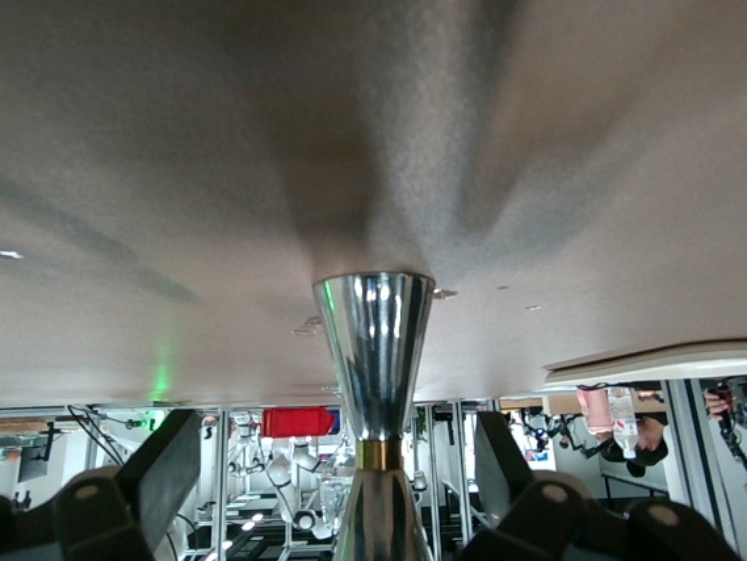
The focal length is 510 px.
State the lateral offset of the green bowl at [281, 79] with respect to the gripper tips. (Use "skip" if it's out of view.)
skip
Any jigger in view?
Yes.
